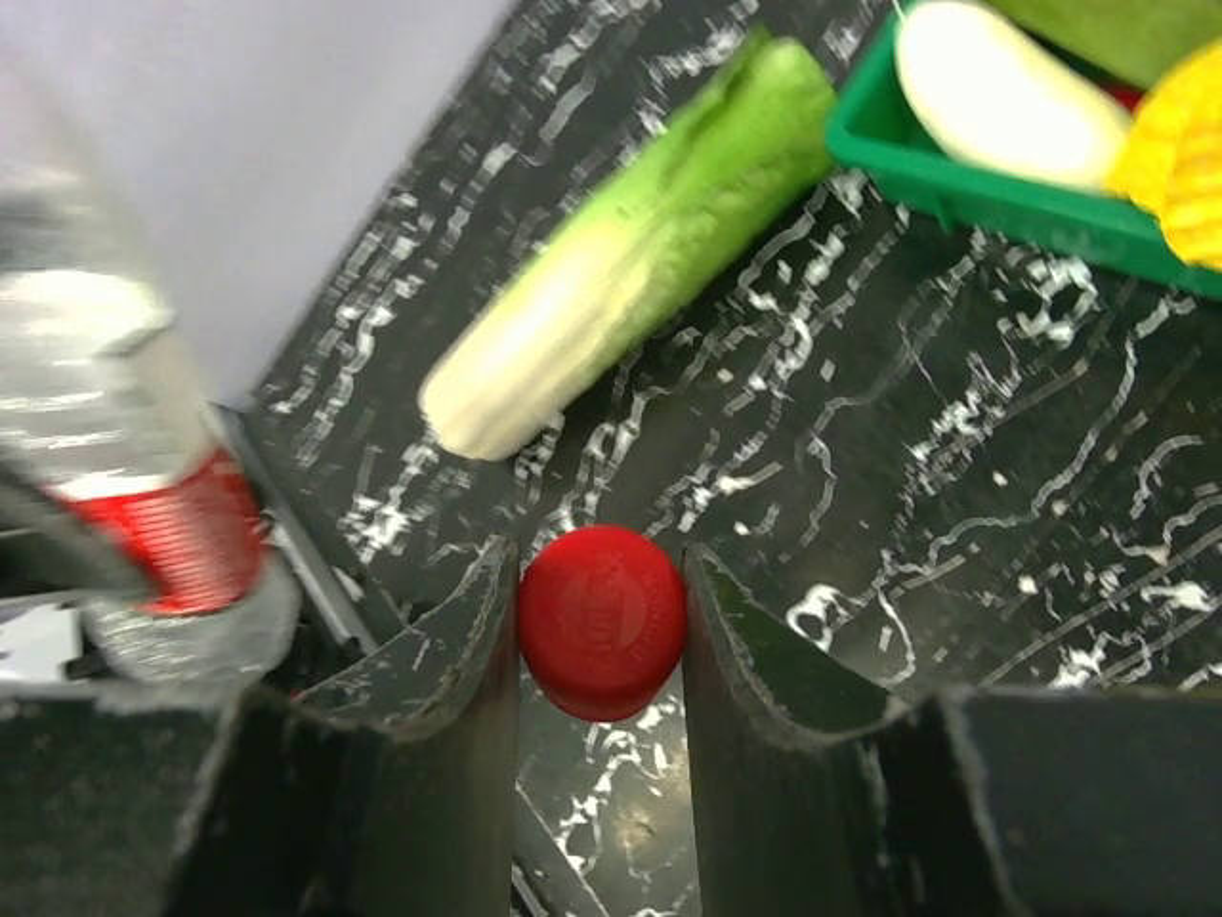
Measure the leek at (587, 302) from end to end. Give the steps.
True size ~ 29.4 cm
Opposite edges: (443, 447), (820, 71)
Size in the image = sqrt((820 - 443)**2 + (447 - 71)**2) = 532 px
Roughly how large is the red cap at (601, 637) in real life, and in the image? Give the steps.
True size ~ 3.2 cm
Opposite edges: (601, 526), (601, 721)
Size in the image = 721 - 526 = 195 px
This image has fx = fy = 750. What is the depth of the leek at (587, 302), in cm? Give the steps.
Depth = focal length * true size / size in the image = 750 * 29.4 / 532 = 41.4 cm
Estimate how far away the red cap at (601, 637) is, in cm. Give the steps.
Depth = focal length * true size / size in the image = 750 * 3.2 / 195 = 12.3 cm
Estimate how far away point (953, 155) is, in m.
0.340
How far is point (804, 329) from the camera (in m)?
0.411
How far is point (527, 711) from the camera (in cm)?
7.1
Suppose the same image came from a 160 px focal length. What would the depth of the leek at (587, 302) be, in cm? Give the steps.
Depth = focal length * true size / size in the image = 160 * 29.4 / 532 = 8.8 cm
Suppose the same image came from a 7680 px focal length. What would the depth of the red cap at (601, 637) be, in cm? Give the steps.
Depth = focal length * true size / size in the image = 7680 * 3.2 / 195 = 126.0 cm
